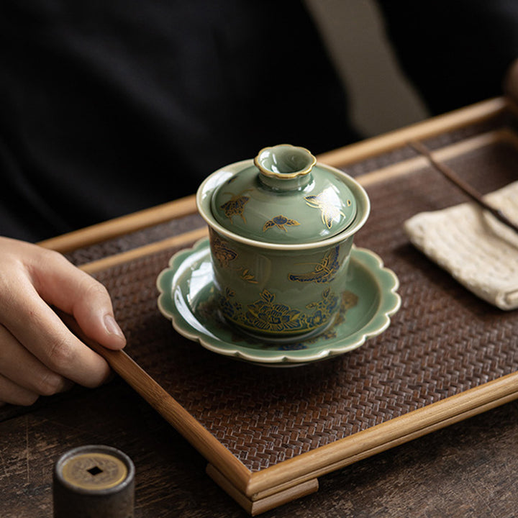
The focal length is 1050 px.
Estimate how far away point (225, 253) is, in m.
0.53
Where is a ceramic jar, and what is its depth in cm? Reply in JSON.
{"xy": [281, 241], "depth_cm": 50.6}
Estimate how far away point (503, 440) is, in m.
0.54
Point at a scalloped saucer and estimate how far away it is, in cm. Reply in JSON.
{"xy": [228, 342], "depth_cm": 54.4}
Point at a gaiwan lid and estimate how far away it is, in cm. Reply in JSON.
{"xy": [284, 198], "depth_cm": 51.5}
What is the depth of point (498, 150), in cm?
74.0
